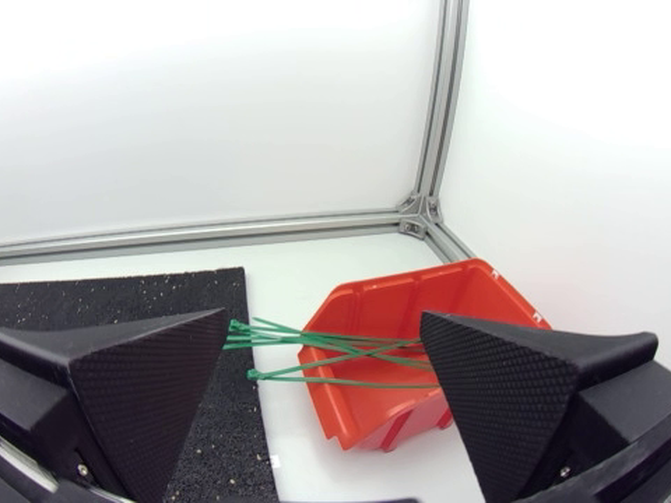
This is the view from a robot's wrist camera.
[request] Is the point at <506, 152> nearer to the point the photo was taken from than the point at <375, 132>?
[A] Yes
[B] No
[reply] A
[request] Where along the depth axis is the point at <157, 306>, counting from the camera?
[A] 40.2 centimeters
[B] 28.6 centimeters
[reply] A
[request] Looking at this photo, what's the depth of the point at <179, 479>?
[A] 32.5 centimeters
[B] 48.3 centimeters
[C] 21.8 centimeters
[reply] C
